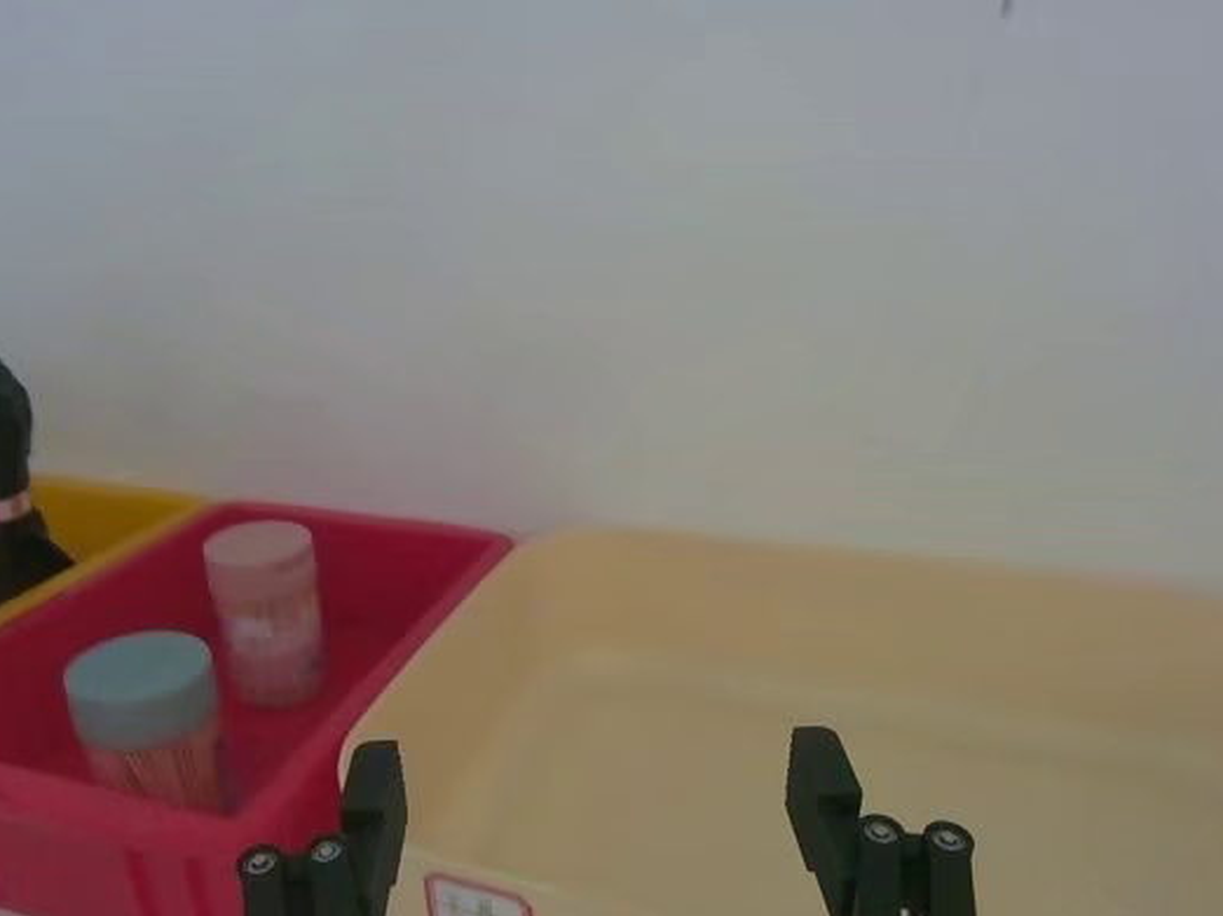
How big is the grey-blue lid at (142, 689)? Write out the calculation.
Physical span: about 4.8 cm
Edge pixels: (69, 708), (212, 672)
Apparent span = sqrt((212 - 69)^2 + (708 - 672)^2) = 147 px
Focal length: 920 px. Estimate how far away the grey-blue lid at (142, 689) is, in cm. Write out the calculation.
Depth = focal length * physical span / apparent span = 920 * 4.8 / 147 = 30.0 cm
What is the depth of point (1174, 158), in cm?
34.5
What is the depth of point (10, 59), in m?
0.457
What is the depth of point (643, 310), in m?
0.423
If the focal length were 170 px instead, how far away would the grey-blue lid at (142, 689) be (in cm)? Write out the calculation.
Depth = focal length * physical span / apparent span = 170 * 4.8 / 147 = 5.6 cm
